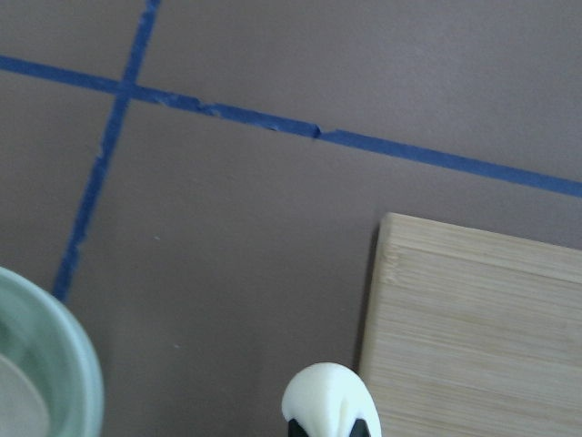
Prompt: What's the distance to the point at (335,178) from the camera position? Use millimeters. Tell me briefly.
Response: 266mm.

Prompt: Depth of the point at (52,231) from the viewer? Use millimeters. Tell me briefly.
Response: 255mm, roughly.

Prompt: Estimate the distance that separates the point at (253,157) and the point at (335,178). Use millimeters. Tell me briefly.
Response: Around 54mm, point to point.

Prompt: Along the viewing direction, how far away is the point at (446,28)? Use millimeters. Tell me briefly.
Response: Somewhere near 291mm.

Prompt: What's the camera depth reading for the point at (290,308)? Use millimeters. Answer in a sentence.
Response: The depth is 249mm.

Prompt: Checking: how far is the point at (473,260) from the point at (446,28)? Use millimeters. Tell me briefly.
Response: Roughly 163mm in a straight line.

